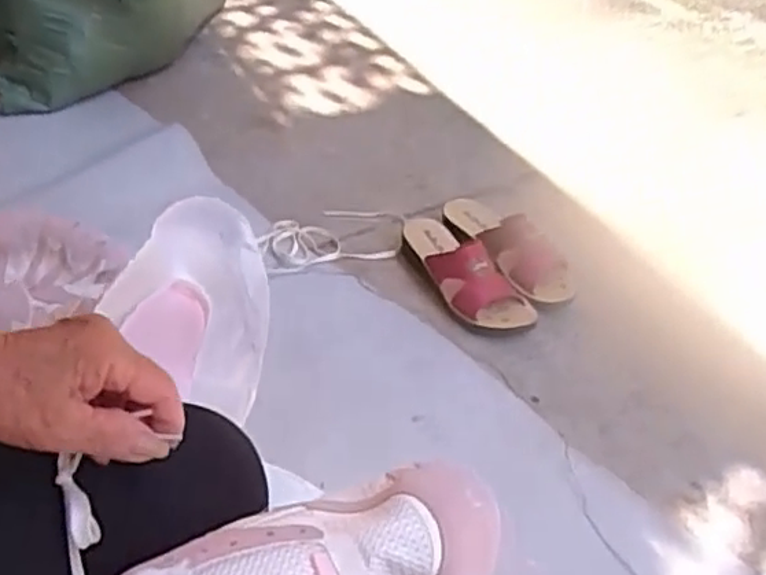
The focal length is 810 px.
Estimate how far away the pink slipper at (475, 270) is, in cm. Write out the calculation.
Edges: (413, 217), (507, 332)
Real size parallel to the image plane ≈ 19.2 cm
Size in pixels = √((507 - 413)² + (332 - 217)²) = 149 px
Depth = focal length × real size / size in pixels = 810 × 19.2 / 149 = 104.4 cm
